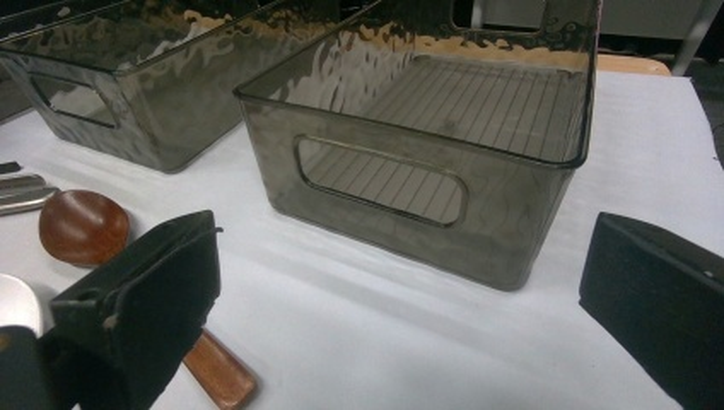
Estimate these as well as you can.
Between pixel 487,378 and the brown wooden spoon near 82,226, the more distant from the lens is the brown wooden spoon near 82,226.
When pixel 362,60 and pixel 238,327 are compared by distance to the camera, the closer is pixel 238,327.
A string stretched from the brown wooden spoon near 82,226 to pixel 21,169 would measure 5.4 in.
Comparing pixel 21,169 with pixel 706,202, the nearer to the camera is pixel 706,202.
The depth at pixel 178,144 is 10.2 in.
